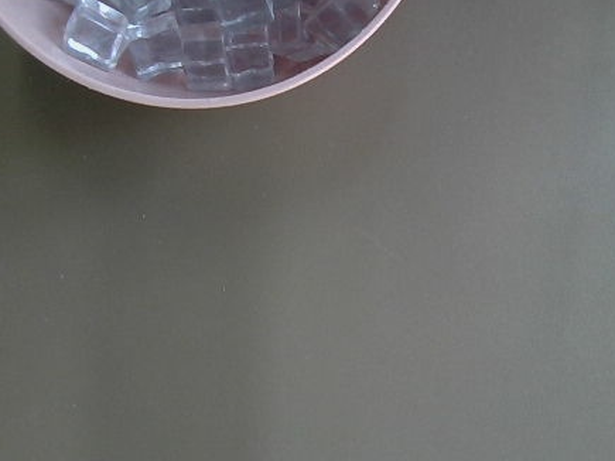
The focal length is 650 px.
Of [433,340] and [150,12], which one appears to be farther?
[433,340]

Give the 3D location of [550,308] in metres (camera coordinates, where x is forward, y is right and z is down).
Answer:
(0.346, 0.131, 0.042)

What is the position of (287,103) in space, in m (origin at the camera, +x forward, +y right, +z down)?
(0.349, -0.010, -0.068)

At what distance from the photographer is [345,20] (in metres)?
0.280

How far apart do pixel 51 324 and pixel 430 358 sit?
0.204 metres

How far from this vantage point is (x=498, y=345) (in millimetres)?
348

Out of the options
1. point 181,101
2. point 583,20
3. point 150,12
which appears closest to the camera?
point 181,101

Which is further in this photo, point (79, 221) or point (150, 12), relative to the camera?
point (79, 221)

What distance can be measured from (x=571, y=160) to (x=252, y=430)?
0.737 ft

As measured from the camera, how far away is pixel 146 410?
0.359m

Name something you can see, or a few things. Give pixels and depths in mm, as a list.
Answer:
- ice bowl (191,12): 295 mm

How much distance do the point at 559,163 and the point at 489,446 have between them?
157mm

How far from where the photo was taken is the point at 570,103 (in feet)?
1.121

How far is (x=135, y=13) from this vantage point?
29.4cm

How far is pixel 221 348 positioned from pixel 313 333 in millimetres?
50

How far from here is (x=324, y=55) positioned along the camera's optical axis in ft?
0.924

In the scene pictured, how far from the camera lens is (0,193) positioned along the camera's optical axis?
35.8cm

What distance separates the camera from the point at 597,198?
13.49 inches
